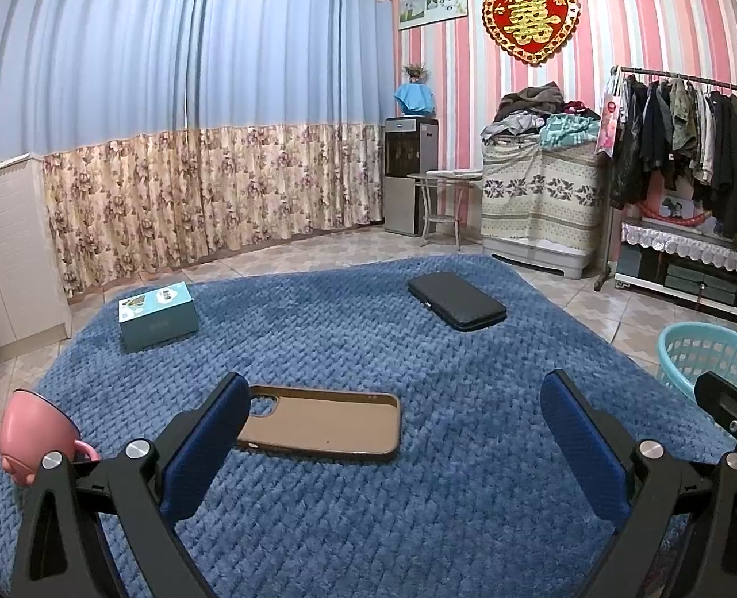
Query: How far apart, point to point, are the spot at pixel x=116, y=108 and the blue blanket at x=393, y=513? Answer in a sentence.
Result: It's about 2.54m.
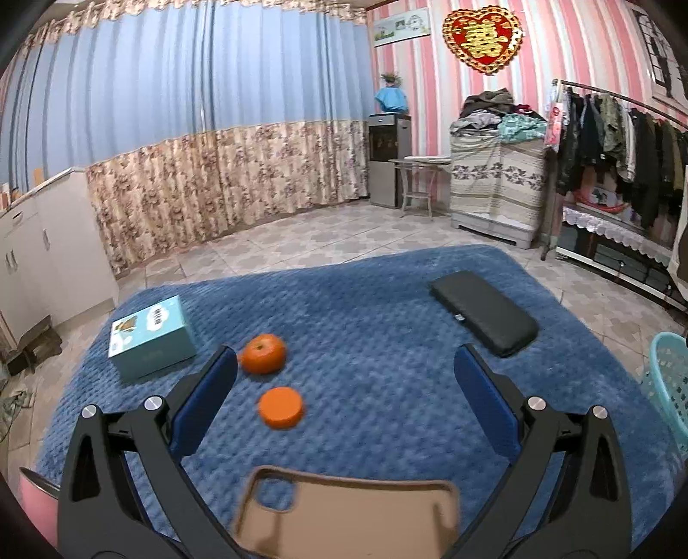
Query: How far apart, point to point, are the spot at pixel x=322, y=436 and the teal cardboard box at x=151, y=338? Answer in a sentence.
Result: It's about 0.21m.
